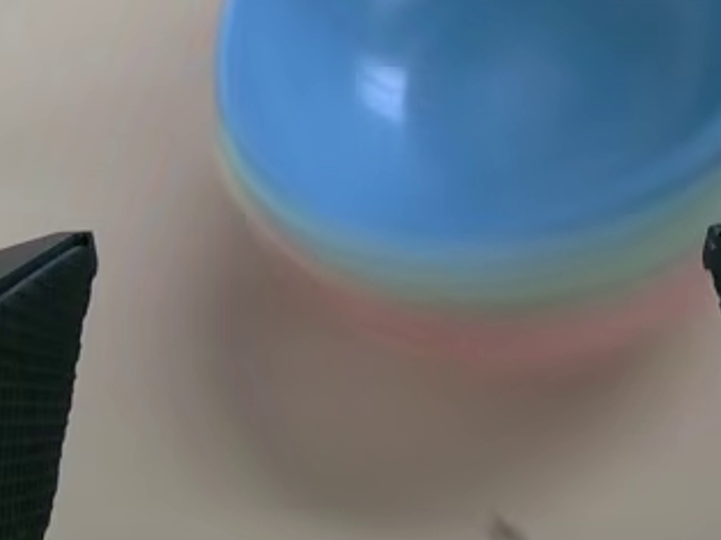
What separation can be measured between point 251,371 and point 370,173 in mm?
61

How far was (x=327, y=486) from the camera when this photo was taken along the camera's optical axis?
0.731 ft

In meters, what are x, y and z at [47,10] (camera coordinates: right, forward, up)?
(-0.131, 0.366, 0.109)

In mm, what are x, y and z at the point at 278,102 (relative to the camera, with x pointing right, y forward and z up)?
(-21, 231, 43)

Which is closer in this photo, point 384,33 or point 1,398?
point 1,398

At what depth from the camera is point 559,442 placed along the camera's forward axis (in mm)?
217

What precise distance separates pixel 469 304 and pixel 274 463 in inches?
2.77

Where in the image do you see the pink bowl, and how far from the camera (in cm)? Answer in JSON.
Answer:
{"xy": [506, 322], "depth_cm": 19.6}

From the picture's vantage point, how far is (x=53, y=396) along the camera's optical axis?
88 mm

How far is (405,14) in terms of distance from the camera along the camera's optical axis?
0.856 ft

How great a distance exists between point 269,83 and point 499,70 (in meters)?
0.068

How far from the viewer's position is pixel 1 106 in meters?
0.336

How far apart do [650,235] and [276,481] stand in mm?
106

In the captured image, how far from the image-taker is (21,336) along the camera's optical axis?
8.0 cm

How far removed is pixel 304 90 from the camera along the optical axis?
0.788ft

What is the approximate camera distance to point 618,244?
7.03 inches
